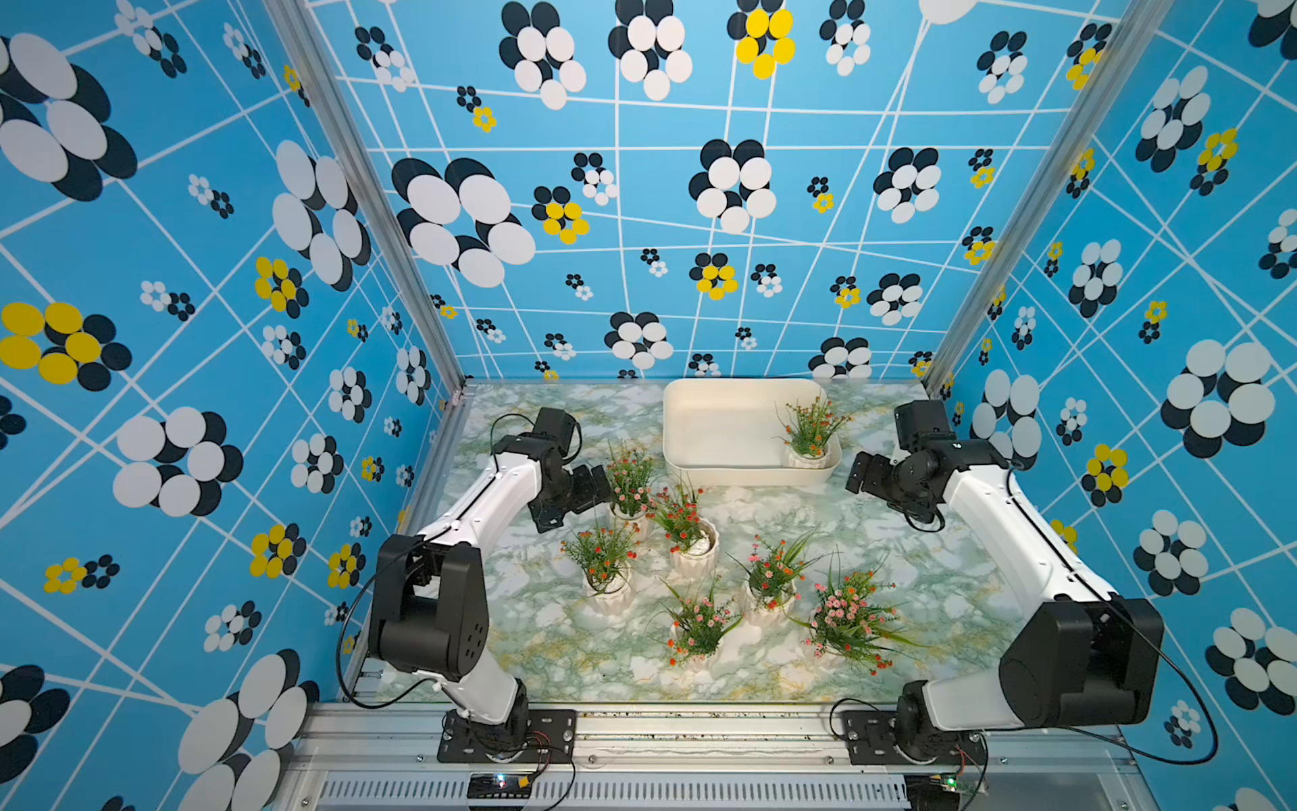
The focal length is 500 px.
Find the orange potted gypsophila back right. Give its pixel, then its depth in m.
(811, 426), 0.997 m
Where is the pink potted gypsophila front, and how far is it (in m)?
(700, 622), 0.736 m
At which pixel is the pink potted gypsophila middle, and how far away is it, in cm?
(770, 591), 78.5 cm
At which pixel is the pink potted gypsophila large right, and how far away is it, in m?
(850, 620), 0.716 m
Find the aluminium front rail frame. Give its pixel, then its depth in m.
(629, 757), 0.745 m
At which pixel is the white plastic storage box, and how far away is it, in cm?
(721, 434), 111.8 cm
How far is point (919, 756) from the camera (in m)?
0.70
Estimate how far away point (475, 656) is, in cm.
49.1
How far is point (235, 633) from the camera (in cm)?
64.4
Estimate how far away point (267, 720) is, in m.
0.69
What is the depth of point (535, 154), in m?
0.87
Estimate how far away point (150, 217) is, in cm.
53.1
